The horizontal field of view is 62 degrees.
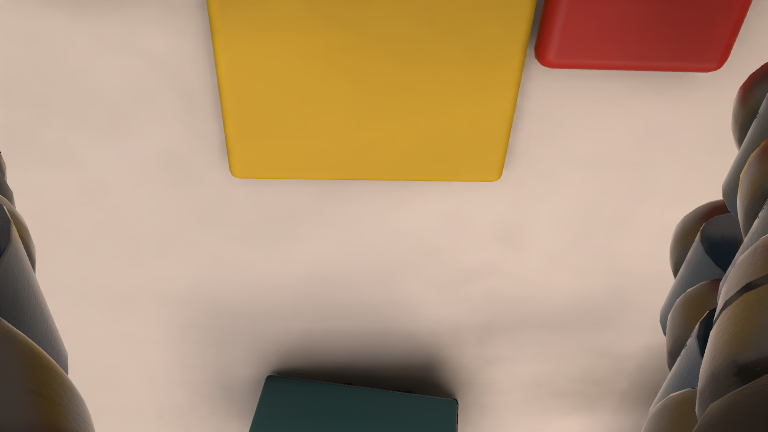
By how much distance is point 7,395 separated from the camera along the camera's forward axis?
62 millimetres

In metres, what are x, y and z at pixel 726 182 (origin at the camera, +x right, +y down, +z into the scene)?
(0.055, -0.005, 0.103)

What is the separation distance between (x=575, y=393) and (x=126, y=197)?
7.22 inches

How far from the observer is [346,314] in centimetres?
22.2

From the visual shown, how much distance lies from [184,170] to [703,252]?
0.133 meters

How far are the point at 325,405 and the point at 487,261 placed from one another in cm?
8.0

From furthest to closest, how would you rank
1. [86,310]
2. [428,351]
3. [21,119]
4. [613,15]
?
[428,351]
[86,310]
[21,119]
[613,15]

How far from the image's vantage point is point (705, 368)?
0.064 m

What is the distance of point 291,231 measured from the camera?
7.75 inches

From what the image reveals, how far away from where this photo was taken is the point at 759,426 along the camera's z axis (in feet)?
0.163

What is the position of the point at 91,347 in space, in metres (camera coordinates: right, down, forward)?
(-0.104, 0.047, 0.229)

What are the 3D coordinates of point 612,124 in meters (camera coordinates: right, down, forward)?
(0.062, -0.025, 0.176)

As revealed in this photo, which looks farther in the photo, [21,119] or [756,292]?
[21,119]

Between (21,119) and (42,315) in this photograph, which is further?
(21,119)

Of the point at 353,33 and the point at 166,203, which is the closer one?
the point at 353,33

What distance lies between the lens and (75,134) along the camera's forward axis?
172 mm

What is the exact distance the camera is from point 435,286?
0.704 feet

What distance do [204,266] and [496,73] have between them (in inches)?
4.31

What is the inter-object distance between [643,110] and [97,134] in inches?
5.77

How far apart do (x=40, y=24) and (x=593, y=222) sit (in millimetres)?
160

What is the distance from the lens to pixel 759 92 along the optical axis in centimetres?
10.0

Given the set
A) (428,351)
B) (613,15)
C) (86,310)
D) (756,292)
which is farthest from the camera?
(428,351)

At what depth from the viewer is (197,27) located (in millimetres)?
154
